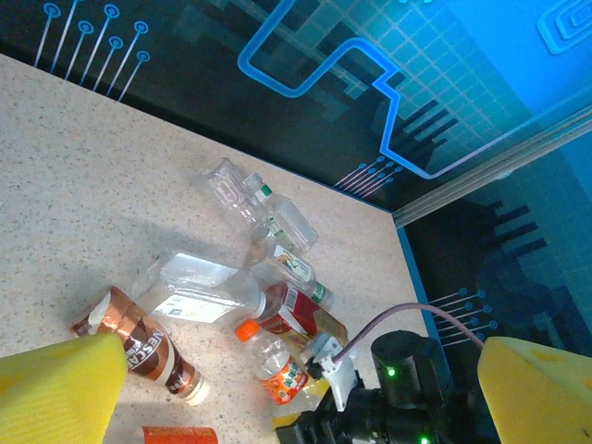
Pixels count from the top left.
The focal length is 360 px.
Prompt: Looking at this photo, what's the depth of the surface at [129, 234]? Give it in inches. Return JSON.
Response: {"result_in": 18.3}

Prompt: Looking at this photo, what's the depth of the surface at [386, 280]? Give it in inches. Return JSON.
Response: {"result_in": 32.9}

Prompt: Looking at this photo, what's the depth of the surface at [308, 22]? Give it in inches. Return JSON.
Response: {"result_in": 19.8}

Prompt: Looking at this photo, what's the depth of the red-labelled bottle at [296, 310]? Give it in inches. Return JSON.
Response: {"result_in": 20.2}

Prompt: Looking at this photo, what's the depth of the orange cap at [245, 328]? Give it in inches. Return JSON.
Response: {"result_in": 19.2}

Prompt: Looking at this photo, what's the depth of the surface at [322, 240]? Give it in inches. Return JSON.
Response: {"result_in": 29.2}

